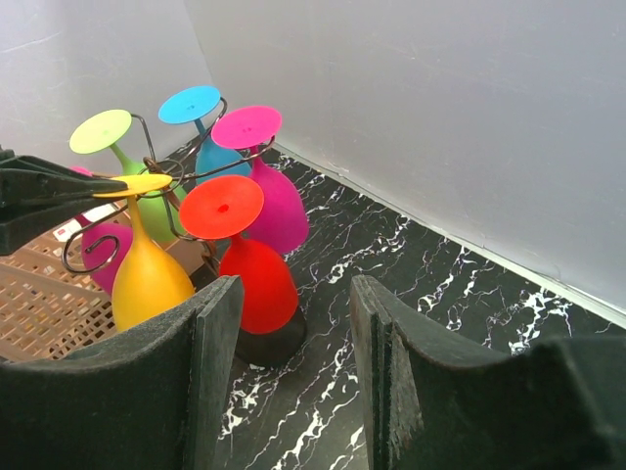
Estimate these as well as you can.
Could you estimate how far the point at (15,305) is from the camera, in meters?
Approximately 0.515 meters.
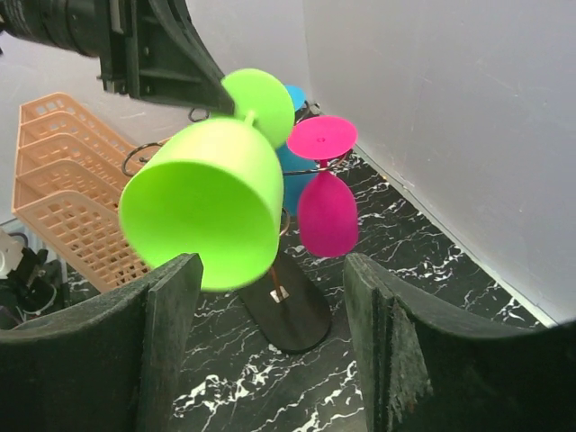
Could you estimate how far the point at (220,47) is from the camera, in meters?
Approximately 0.826 meters.
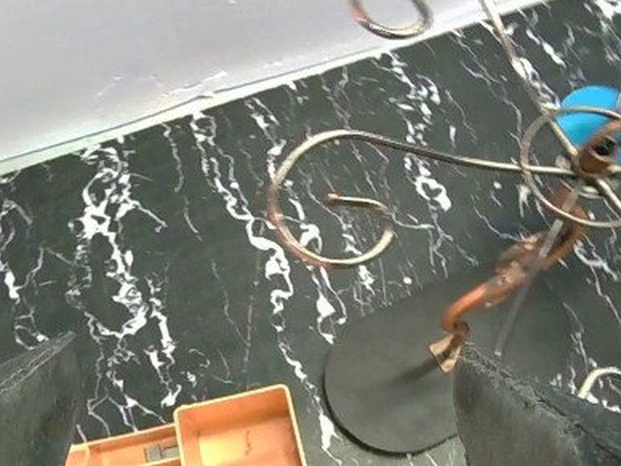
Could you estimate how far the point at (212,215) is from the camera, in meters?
Approximately 0.612 meters.
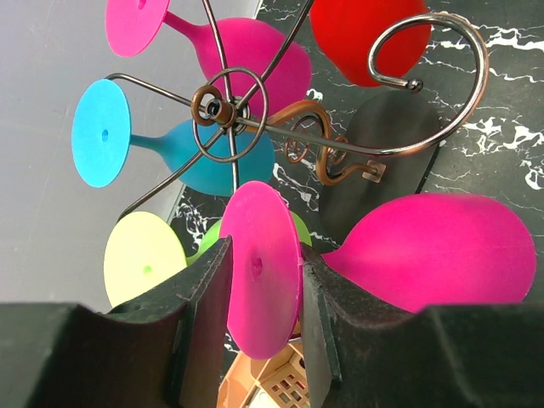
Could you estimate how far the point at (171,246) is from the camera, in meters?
Approximately 0.187 meters.
